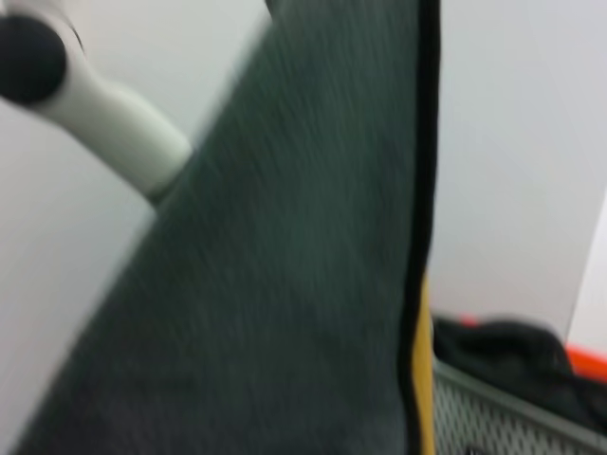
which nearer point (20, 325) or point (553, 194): point (20, 325)
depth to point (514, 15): 0.695 m
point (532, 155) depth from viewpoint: 0.720 m
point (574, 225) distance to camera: 0.743 m
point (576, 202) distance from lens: 0.740 m
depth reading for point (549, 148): 0.724 m
